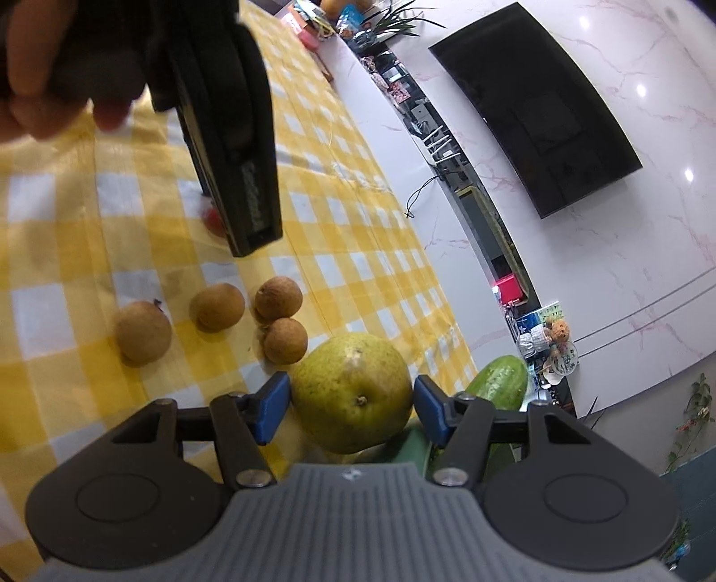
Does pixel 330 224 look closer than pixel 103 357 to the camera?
No

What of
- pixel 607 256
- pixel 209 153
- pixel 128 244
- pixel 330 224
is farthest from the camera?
pixel 607 256

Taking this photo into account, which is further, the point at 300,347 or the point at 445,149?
the point at 445,149

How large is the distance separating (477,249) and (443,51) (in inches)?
47.89

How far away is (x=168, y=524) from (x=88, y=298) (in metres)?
0.122

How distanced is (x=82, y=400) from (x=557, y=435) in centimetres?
16.6

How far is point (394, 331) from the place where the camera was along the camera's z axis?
33.3cm

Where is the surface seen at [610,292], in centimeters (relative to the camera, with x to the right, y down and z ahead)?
(141.5, -4.9, 144.9)

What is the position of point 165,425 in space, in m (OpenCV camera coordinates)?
(-0.048, 0.032, 0.072)

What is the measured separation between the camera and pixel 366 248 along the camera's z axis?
1.178ft

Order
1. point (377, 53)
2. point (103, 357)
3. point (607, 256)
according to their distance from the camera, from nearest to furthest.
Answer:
point (103, 357), point (607, 256), point (377, 53)

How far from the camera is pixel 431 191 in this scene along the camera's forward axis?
1.602m

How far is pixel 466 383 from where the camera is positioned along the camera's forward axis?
445 mm

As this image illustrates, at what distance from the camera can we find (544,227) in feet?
5.178

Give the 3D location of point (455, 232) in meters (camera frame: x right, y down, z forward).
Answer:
(0.508, -0.343, 1.589)

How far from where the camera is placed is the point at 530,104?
1.378 metres

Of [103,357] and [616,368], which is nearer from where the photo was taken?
[103,357]

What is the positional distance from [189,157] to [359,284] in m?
0.188

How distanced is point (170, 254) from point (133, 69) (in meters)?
0.106

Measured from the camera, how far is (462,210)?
1716 mm

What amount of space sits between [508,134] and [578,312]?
1046 mm

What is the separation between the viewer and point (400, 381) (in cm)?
13.3

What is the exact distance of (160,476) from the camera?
0.051 metres
